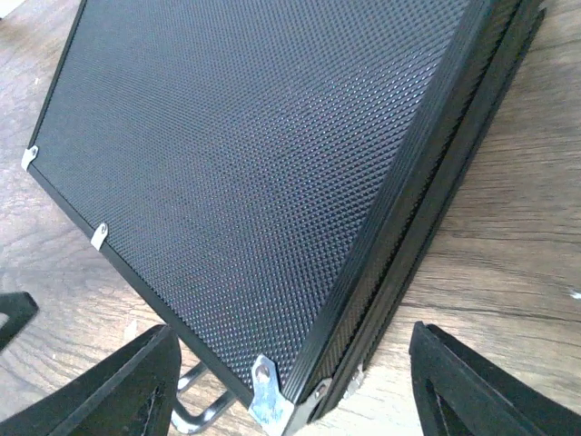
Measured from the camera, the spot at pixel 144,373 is 7.3cm away.
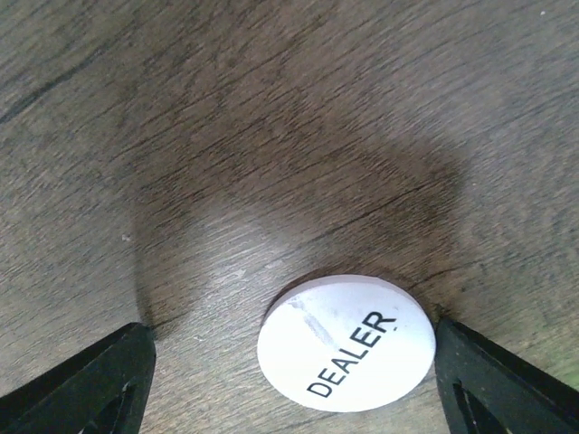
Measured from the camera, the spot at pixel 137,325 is 8.7cm away.
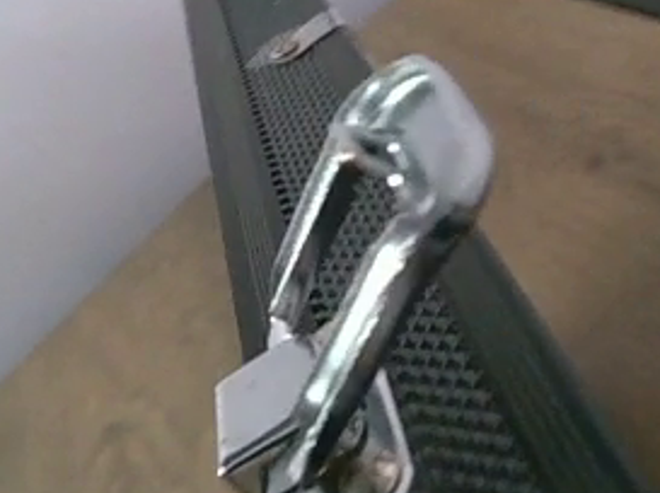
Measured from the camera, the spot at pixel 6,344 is 88.7cm away.
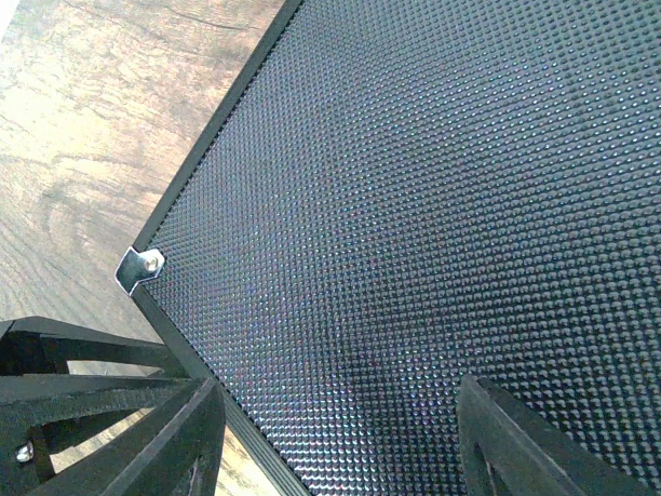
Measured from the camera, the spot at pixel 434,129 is 11.7cm away.
